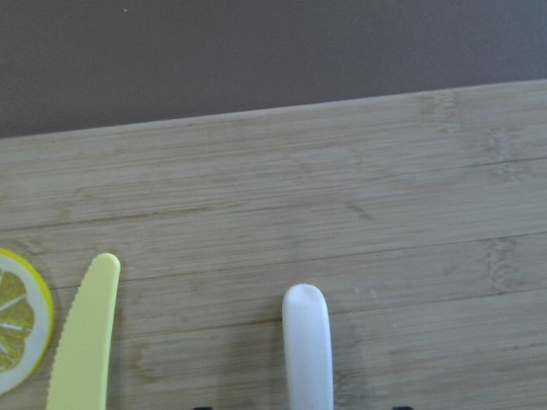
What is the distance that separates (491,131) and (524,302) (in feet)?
0.23

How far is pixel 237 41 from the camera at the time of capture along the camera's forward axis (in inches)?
7.17

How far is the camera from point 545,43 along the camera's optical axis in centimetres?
18.4

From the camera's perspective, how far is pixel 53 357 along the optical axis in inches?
6.05

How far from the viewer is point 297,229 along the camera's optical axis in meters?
0.16

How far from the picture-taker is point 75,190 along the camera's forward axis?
0.526 ft

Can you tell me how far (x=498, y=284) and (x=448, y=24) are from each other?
0.391 ft

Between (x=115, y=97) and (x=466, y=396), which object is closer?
(x=466, y=396)

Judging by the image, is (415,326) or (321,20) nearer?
(415,326)

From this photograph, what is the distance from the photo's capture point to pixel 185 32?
182 millimetres

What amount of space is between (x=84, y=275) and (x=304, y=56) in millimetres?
133

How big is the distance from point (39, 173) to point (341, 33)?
144 millimetres

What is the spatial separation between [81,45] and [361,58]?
12.8 cm

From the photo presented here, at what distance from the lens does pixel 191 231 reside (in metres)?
0.16

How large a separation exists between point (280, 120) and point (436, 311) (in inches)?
3.94

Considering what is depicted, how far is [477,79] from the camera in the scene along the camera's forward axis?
18.2 centimetres

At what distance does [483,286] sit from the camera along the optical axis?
16.1 cm

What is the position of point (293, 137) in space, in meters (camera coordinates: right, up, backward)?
(0.008, 0.029, -0.164)

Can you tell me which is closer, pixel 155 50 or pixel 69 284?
pixel 69 284

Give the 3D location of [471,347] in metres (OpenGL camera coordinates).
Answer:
(0.079, -0.056, -0.159)

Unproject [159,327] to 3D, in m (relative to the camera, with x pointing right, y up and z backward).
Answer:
(-0.045, -0.048, -0.157)
